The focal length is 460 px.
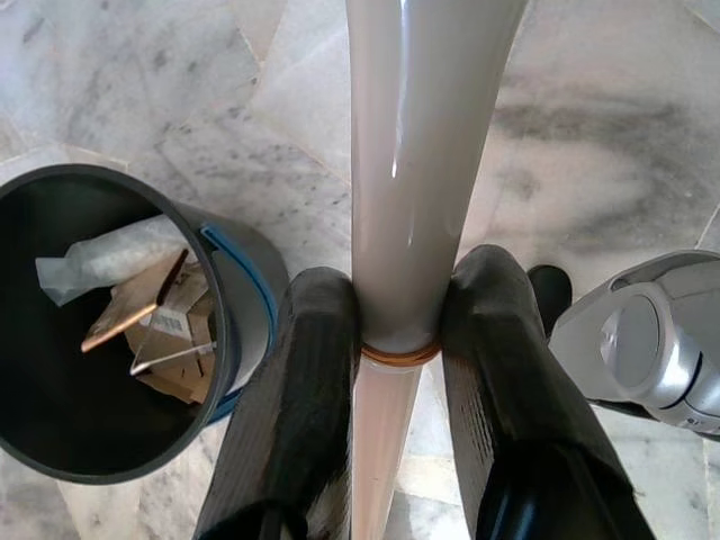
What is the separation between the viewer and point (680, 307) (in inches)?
10.72

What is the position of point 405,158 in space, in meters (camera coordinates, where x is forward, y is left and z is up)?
(0.072, -0.006, 0.018)

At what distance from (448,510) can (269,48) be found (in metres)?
0.709

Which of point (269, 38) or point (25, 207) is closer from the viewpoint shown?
point (25, 207)

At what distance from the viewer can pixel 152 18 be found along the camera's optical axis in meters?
0.679

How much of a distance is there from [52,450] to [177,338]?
0.161 m

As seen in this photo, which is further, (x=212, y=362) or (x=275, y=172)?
(x=275, y=172)

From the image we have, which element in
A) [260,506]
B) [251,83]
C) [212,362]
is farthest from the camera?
[251,83]

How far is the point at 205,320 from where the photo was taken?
0.514 meters

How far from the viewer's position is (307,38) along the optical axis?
0.635m

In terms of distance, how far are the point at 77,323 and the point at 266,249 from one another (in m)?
0.244

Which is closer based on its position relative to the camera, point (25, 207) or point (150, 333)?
point (25, 207)

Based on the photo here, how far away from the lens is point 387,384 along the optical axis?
112 mm

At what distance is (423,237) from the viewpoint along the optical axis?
0.082m

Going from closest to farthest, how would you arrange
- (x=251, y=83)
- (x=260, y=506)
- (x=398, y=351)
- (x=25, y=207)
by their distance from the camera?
(x=260, y=506)
(x=398, y=351)
(x=25, y=207)
(x=251, y=83)

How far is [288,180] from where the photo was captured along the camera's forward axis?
0.654 m

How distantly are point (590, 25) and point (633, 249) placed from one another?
0.950 feet

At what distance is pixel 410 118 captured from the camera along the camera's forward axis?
69 millimetres

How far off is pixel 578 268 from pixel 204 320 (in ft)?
1.550

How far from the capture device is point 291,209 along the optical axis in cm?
65.6

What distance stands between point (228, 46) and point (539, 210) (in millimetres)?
496

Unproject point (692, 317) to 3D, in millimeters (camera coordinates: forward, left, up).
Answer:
(265, -190, -29)

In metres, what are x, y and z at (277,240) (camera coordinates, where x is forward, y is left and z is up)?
(0.663, 0.129, 0.041)
